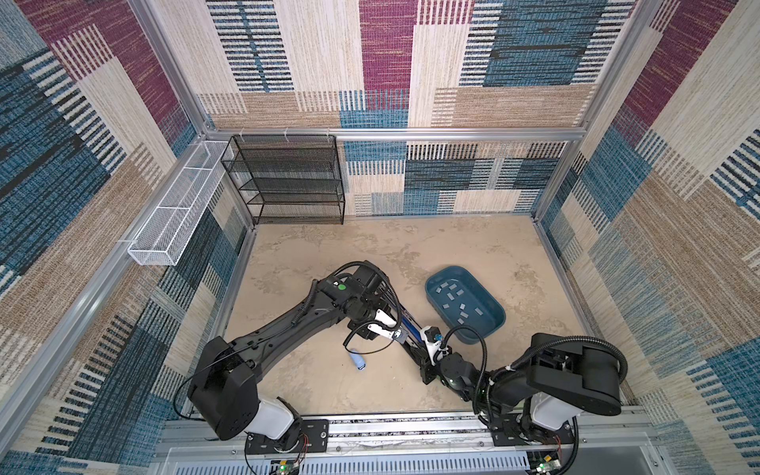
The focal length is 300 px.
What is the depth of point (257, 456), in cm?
72.1
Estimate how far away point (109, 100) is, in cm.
63.1
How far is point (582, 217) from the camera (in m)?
1.005
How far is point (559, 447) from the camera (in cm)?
72.0
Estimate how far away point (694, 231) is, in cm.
63.6
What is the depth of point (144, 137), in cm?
72.4
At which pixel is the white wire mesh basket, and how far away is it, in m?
(158, 241), 0.712 m
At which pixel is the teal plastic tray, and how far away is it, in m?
(461, 299), 0.993 m
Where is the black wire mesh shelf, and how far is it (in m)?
(283, 179), 1.123 m
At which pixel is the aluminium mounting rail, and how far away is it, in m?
(387, 443), 0.741 m
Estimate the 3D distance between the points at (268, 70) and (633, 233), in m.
1.076
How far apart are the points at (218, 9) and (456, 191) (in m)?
0.899
